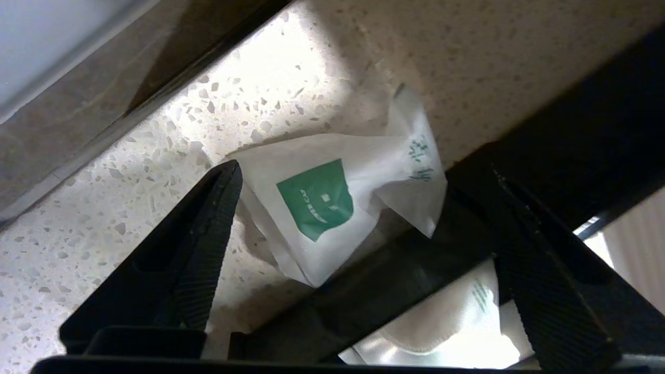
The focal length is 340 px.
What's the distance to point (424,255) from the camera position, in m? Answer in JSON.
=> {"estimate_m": 0.15}
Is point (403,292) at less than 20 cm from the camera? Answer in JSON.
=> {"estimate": true}
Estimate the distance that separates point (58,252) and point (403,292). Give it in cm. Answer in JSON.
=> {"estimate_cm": 15}
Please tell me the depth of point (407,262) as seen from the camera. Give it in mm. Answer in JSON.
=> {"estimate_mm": 149}
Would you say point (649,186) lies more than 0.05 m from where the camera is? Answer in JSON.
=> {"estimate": true}
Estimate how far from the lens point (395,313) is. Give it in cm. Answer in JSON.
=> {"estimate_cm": 13}
